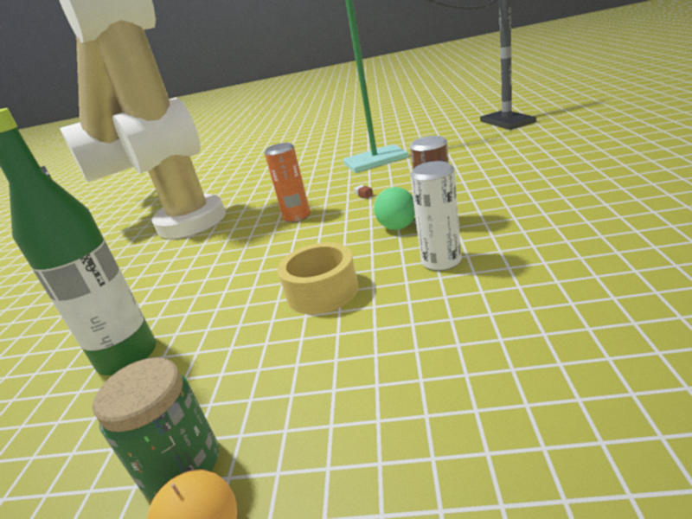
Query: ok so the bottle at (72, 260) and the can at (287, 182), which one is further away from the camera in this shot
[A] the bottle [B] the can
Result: [B] the can
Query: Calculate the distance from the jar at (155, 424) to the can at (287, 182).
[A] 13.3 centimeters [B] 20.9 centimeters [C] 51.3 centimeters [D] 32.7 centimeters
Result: [C] 51.3 centimeters
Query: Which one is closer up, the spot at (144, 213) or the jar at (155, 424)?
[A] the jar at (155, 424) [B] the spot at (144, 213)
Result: [A] the jar at (155, 424)
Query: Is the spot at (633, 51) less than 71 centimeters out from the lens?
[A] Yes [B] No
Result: [B] No
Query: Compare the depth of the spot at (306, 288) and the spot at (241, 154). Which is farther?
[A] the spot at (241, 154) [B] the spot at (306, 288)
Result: [A] the spot at (241, 154)
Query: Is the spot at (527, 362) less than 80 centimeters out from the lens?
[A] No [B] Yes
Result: [B] Yes
